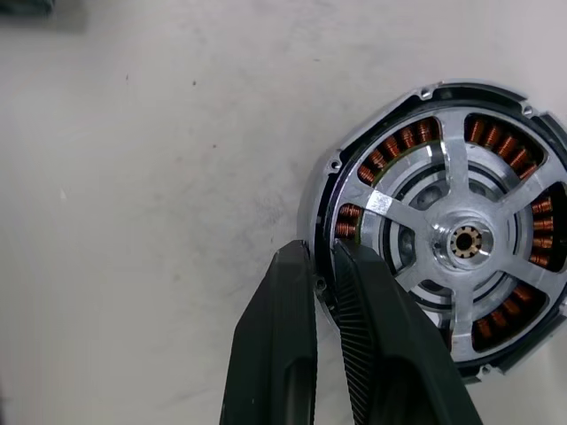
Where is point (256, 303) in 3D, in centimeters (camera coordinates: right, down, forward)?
(-0.5, 1.8, 7.0)

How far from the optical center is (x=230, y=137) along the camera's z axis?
122 mm

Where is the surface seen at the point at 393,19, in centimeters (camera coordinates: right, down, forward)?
(4.2, -7.4, 13.1)

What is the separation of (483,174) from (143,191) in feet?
0.35

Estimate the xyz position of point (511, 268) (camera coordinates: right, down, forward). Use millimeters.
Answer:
(64, 15, 97)

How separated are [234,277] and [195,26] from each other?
88mm

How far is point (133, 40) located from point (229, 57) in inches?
1.27

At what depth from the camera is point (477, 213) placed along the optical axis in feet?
0.31

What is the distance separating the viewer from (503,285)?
0.328ft

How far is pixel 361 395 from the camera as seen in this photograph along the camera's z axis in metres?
0.07

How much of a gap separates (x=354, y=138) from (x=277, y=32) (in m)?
0.05

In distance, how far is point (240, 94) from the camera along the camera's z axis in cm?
12.2

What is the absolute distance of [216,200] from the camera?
12.1cm

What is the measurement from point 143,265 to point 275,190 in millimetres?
52

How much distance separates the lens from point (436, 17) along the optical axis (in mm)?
134

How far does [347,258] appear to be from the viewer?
8.0cm

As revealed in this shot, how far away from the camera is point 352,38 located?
12.8 cm
